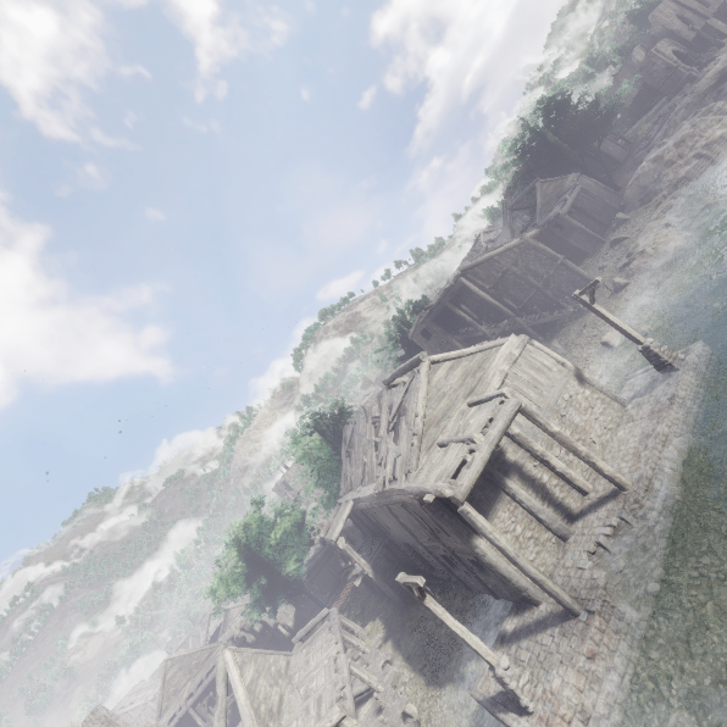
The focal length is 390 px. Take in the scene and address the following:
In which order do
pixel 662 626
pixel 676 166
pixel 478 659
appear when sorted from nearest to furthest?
pixel 662 626 < pixel 478 659 < pixel 676 166

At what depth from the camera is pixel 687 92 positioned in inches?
1790

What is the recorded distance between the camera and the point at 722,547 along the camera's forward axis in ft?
35.5

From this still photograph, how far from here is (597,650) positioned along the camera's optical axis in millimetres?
10718

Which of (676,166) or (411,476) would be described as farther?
(676,166)

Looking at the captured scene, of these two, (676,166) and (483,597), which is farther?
(676,166)

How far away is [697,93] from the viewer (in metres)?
37.5

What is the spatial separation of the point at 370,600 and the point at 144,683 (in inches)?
2252

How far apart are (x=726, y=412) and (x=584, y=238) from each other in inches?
1142

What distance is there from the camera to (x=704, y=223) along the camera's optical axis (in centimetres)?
2474

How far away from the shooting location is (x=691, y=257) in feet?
76.1

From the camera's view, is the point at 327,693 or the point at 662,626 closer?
the point at 662,626

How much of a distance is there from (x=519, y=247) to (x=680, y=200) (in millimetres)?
12161

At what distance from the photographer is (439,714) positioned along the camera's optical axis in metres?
15.3

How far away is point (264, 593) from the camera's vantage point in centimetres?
3063

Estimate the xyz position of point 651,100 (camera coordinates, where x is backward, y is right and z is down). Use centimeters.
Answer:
(-5951, 4365, -3971)

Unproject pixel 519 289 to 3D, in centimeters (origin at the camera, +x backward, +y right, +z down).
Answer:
(-3217, 1280, -605)

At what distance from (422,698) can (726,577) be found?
42.0ft

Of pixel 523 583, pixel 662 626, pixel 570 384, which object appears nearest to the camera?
pixel 662 626

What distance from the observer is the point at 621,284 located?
1066 inches

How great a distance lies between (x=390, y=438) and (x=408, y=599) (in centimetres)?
1092

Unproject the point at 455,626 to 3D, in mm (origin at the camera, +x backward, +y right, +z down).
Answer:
(-11262, 2674, 7612)

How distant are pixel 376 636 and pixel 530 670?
12005 millimetres
